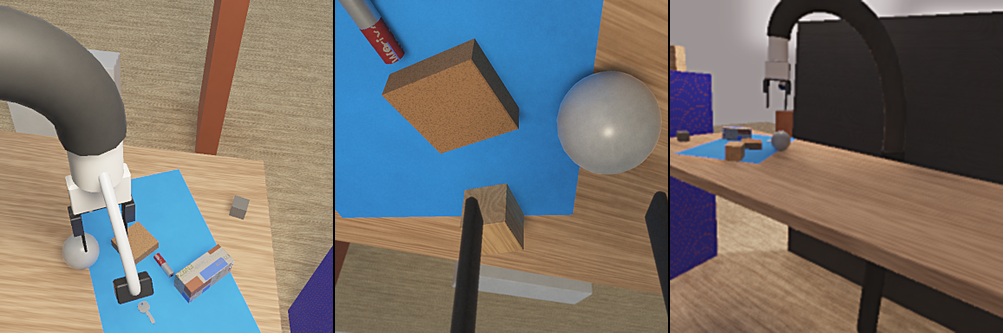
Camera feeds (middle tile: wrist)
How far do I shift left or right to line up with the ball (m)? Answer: right: 0.033 m
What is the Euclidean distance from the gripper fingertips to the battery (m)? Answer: 0.156 m
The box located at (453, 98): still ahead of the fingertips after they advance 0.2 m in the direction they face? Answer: no
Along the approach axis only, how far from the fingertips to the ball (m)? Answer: 0.076 m
